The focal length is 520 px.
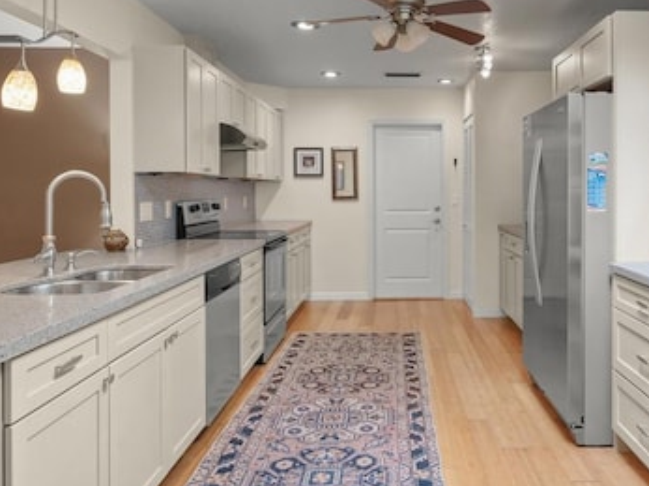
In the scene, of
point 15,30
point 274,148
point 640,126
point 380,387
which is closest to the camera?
point 640,126

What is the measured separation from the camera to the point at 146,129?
3.34 m

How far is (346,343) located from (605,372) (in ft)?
7.53

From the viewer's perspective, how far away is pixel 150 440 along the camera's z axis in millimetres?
2315

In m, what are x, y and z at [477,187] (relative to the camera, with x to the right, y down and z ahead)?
(1.55, -0.55, 4.99)

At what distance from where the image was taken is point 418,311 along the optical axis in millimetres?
5527

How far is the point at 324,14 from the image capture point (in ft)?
10.8

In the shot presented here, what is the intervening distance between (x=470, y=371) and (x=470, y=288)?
5.92 ft

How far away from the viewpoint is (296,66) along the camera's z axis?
15.9ft

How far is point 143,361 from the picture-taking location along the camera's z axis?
2.24 meters

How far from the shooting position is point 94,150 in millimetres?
4522

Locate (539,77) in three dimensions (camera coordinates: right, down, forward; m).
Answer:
(2.16, -1.65, 4.80)

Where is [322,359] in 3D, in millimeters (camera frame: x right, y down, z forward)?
(25, 858, 4100)

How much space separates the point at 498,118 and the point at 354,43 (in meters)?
1.80

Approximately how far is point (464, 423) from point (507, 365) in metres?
1.04

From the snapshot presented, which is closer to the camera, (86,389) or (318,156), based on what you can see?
(86,389)

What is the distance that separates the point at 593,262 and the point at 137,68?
286 cm

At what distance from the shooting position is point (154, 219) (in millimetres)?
3728

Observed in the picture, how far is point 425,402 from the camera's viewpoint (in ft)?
10.5

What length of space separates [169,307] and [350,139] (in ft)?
13.0

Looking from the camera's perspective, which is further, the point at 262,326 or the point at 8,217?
the point at 8,217

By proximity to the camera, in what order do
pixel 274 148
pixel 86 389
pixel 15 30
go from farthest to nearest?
pixel 274 148, pixel 15 30, pixel 86 389

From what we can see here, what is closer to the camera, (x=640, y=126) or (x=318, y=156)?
(x=640, y=126)
